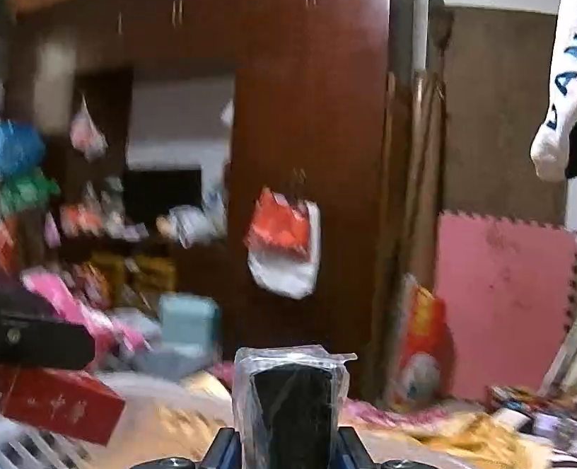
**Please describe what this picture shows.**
It shows a cluttered indoor room with tall brown wooden furniture, hanging bags, piles of colorful items, and a black object wrapped in clear plastic in the foreground.

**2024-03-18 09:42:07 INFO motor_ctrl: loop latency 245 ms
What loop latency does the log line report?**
The log line reports a loop latency of 245 ms.

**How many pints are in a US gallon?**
There are 8 pints in a US gallon.

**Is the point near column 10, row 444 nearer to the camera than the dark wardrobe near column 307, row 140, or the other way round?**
Of the dark wardrobe near column 307, row 140 and the point near column 10, row 444, the lower depth value goes to the point near column 10, row 444.

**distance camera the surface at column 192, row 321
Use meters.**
The depth of the surface at column 192, row 321 is 2.55 m.

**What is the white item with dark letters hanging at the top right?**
A sock

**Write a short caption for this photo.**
A cluttered room with a wooden wardrobe

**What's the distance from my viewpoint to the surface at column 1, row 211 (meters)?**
The distance from the camera to the surface at column 1, row 211 is 2.83 m.

